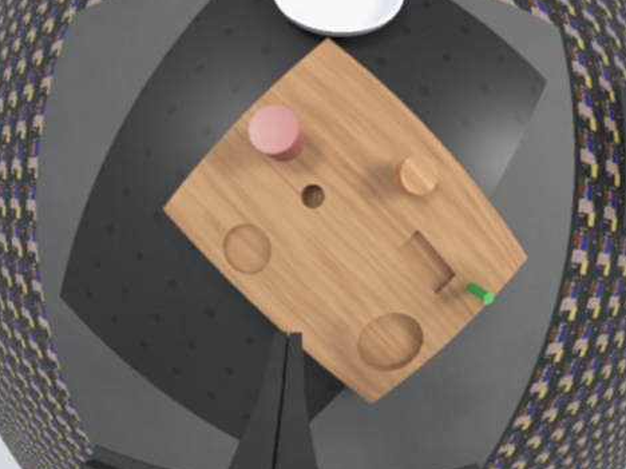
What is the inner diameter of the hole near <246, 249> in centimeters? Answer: 3 centimetres
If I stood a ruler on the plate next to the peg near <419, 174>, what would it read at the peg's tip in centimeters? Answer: 2 centimetres
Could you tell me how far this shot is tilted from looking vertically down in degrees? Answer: 8°
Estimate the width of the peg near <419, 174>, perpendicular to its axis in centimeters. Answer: 2 centimetres
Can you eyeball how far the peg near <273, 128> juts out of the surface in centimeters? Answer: 4 centimetres
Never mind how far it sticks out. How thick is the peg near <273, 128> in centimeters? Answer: 3 centimetres
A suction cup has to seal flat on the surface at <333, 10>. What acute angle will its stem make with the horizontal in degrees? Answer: 90°
